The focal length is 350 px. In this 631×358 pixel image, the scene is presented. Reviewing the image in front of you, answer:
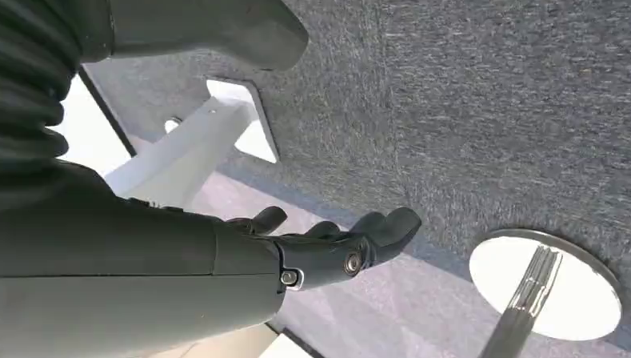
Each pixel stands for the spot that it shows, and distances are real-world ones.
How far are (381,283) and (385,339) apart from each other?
1.501ft

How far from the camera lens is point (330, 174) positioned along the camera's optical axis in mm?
1085

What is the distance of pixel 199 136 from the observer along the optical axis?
1052 mm

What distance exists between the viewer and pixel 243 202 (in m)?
1.696

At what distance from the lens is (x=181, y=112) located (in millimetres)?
1591

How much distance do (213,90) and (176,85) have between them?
34.2 centimetres

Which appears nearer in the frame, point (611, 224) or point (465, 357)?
point (611, 224)

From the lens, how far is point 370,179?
97.2 cm

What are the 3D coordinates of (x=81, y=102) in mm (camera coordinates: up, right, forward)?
(493, -1520, 2243)

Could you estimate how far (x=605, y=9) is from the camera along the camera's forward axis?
0.456 metres

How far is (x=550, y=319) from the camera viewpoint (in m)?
0.771

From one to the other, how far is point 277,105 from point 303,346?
75.76 inches

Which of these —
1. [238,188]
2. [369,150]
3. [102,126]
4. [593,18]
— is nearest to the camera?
[593,18]

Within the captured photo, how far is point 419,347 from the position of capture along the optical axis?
138.5 centimetres

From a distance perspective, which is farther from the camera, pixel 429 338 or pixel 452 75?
pixel 429 338

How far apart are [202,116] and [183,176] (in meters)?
0.233

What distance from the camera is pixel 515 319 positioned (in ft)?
2.329

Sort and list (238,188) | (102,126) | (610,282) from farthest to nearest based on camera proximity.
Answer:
(102,126)
(238,188)
(610,282)

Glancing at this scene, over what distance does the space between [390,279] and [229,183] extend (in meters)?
0.895

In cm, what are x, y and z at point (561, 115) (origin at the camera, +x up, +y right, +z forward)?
(10.3, 40.3, 56.1)

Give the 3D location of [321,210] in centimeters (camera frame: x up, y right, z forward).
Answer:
(-11.2, 2.3, 124.1)

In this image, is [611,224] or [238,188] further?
[238,188]

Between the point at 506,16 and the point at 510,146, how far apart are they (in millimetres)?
233
